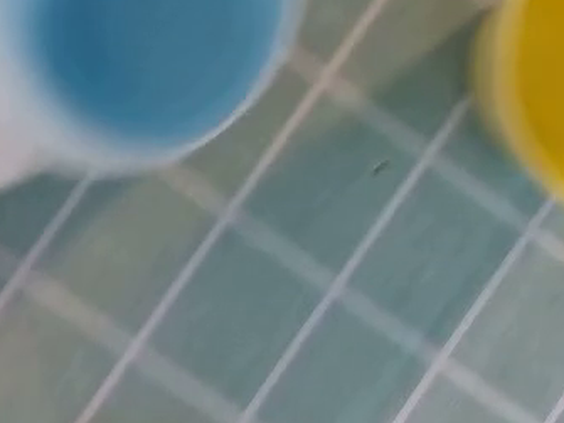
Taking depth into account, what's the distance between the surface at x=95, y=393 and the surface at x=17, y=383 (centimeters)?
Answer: Around 2.4 centimeters.
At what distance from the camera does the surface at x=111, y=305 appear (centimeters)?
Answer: Around 33.1 centimeters.
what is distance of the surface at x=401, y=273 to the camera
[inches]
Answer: Around 13.1 inches.
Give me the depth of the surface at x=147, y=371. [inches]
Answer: Around 13.0 inches.
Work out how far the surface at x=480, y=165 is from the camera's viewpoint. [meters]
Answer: Around 0.332 meters.
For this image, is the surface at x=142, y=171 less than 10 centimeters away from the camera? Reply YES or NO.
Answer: NO.
